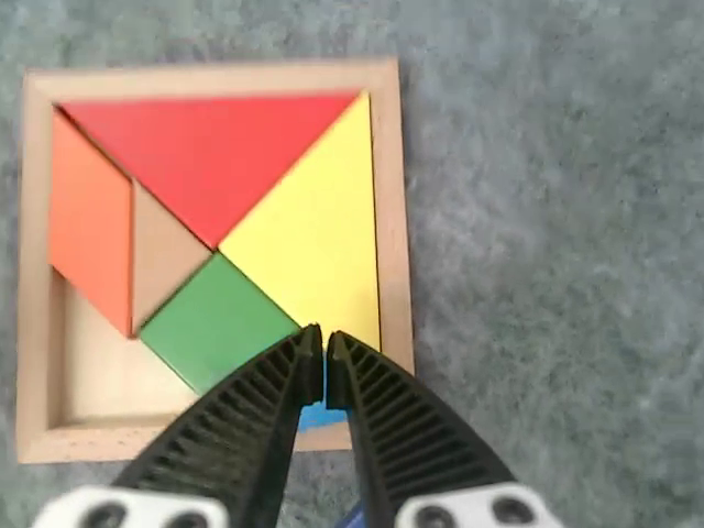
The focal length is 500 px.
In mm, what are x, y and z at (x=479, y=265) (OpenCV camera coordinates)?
(44, 2, 164)

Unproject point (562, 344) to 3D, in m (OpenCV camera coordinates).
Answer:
(0.069, 0.028, 0.161)

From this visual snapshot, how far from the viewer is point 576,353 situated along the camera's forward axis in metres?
0.16

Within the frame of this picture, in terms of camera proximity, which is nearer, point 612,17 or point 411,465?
point 411,465

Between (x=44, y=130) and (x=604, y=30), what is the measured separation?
191mm

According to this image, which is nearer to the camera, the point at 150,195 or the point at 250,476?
the point at 250,476

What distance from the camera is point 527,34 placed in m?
0.17

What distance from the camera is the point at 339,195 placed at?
15.9 cm

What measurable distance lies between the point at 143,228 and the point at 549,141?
136 mm

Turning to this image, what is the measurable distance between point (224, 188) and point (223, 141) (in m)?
0.02

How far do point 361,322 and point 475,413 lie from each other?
1.87 inches

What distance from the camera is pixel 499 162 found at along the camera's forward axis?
0.551 feet

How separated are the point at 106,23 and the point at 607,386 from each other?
0.684 ft

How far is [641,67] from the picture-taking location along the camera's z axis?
17.0cm

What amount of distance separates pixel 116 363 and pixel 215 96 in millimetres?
93

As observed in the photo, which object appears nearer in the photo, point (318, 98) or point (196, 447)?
point (196, 447)

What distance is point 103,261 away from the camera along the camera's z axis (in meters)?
0.16

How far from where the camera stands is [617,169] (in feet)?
0.55

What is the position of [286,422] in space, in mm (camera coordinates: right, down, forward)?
(-12, 34, 103)

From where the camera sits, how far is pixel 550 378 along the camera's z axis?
0.16 meters

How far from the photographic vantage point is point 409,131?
6.68 inches
